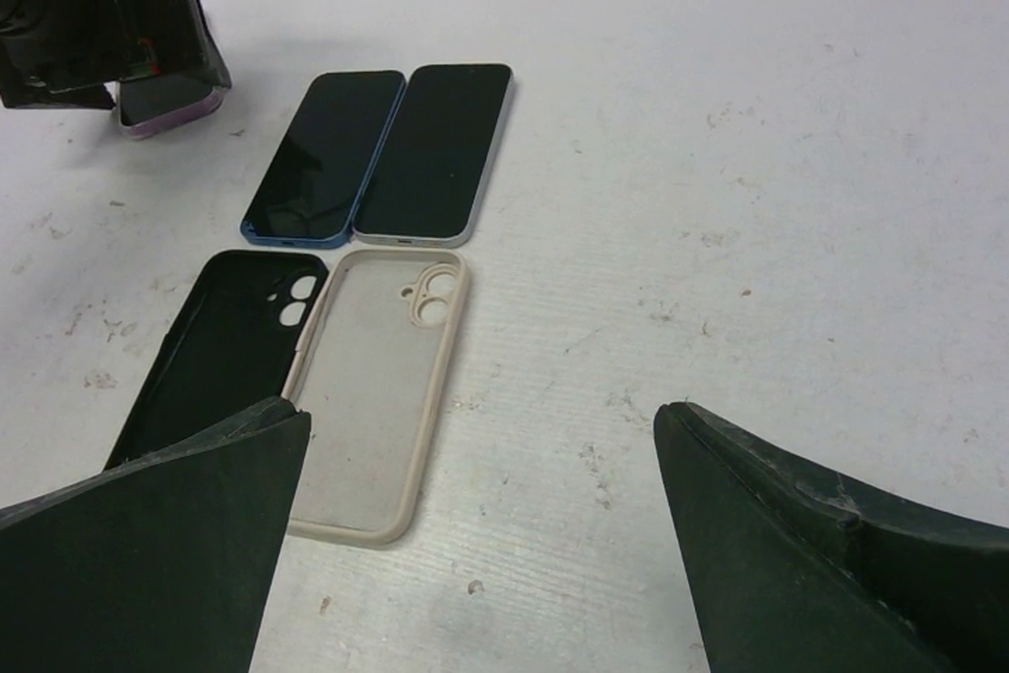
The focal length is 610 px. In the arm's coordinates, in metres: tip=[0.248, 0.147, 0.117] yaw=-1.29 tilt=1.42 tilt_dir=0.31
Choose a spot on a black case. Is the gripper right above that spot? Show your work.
Black case: pixel (217, 351)
Spot straight below the gripper: (530, 529)
Gap right in the picture ~ -0.162 m
Gap up in the picture ~ 0.096 m
Picture right, in the arm's axes = (cos(yaw), sin(yaw)) = (cos(-1.29), sin(-1.29)) = (0.277, -0.961)
Picture up, in the arm's axes = (-sin(yaw), cos(yaw)) = (0.961, 0.277)
Move = gap right * picture right + gap up * picture up = -0.162 * (0.277, -0.961) + 0.096 * (0.961, 0.277) = (0.047, 0.182) m
New position = tip + move = (0.248, 0.147) + (0.047, 0.182) = (0.295, 0.329) m
Distance to move = sqrt(0.047**2 + 0.182**2) = 0.188 m
Lined up (within 0.02 m)? 0.188 >= 0.02, so no
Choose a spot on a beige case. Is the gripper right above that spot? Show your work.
Beige case: pixel (384, 379)
Spot straight below the gripper: (530, 529)
Gap right in the picture ~ -0.068 m
Gap up in the picture ~ 0.073 m
Picture right, in the arm's axes = (cos(yaw), sin(yaw)) = (cos(-1.29), sin(-1.29)) = (0.277, -0.961)
Picture up, in the arm's axes = (-sin(yaw), cos(yaw)) = (0.961, 0.277)
Move = gap right * picture right + gap up * picture up = -0.068 * (0.277, -0.961) + 0.073 * (0.961, 0.277) = (0.051, 0.086) m
New position = tip + move = (0.248, 0.147) + (0.051, 0.086) = (0.299, 0.233) m
Distance to move = sqrt(0.051**2 + 0.086**2) = 0.100 m
Lined up (within 0.02 m)? 0.100 >= 0.02, so no
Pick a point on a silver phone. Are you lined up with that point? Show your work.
Silver phone: pixel (436, 133)
Spot straight below the gripper: (530, 529)
Gap right in the picture ~ -0.050 m
Gap up in the picture ~ 0.239 m
Picture right, in the arm's axes = (cos(yaw), sin(yaw)) = (cos(-1.29), sin(-1.29)) = (0.277, -0.961)
Picture up, in the arm's axes = (-sin(yaw), cos(yaw)) = (0.961, 0.277)
Move = gap right * picture right + gap up * picture up = -0.050 * (0.277, -0.961) + 0.239 * (0.961, 0.277) = (0.216, 0.114) m
New position = tip + move = (0.248, 0.147) + (0.216, 0.114) = (0.464, 0.261) m
Distance to move = sqrt(0.216**2 + 0.114**2) = 0.244 m
Lined up (within 0.02 m)? 0.244 >= 0.02, so no
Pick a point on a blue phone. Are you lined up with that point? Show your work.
Blue phone: pixel (324, 154)
Spot straight below the gripper: (530, 529)
Gap right in the picture ~ -0.122 m
Gap up in the picture ~ 0.233 m
Picture right, in the arm's axes = (cos(yaw), sin(yaw)) = (cos(-1.29), sin(-1.29)) = (0.277, -0.961)
Picture up, in the arm's axes = (-sin(yaw), cos(yaw)) = (0.961, 0.277)
Move = gap right * picture right + gap up * picture up = -0.122 * (0.277, -0.961) + 0.233 * (0.961, 0.277) = (0.190, 0.182) m
New position = tip + move = (0.248, 0.147) + (0.190, 0.182) = (0.438, 0.329) m
Distance to move = sqrt(0.190**2 + 0.182**2) = 0.263 m
Lined up (within 0.02 m)? 0.263 >= 0.02, so no
